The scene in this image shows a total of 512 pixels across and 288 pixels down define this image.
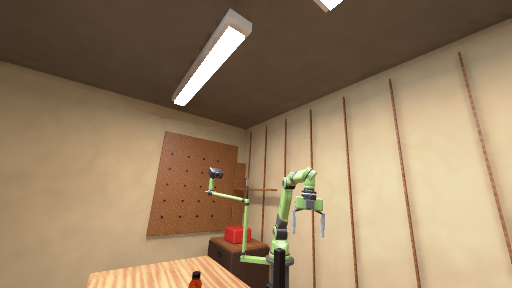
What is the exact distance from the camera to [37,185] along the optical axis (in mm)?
2293

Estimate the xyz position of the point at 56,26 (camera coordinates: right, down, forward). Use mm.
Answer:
(-1845, -1087, 1742)

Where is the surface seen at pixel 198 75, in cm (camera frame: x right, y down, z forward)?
(-60.4, -72.0, 197.9)

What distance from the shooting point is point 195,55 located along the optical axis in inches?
79.53

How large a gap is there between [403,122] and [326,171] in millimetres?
979

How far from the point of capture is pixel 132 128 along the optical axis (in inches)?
117.64

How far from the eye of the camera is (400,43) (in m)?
1.723

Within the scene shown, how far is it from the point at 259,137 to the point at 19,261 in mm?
3521

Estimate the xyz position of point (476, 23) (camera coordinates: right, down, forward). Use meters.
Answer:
(1.748, -0.956, 1.493)

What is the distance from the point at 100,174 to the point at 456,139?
4027 mm

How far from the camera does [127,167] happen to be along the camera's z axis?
2.862 metres

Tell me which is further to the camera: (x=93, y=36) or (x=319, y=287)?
(x=319, y=287)

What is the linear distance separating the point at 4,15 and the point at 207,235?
354.1 cm

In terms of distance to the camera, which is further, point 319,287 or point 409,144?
point 319,287

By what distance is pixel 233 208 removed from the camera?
144.17 inches

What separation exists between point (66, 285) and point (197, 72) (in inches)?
118.66

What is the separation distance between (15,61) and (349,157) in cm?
419.9

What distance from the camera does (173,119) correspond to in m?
3.390

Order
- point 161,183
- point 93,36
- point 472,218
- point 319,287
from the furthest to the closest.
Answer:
point 161,183 > point 319,287 > point 93,36 > point 472,218

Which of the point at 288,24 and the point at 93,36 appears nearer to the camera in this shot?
the point at 288,24

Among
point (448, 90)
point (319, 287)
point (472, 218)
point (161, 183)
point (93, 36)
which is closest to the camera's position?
point (472, 218)

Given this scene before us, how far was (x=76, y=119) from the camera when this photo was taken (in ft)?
8.559

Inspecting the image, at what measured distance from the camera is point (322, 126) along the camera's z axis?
8.624 ft
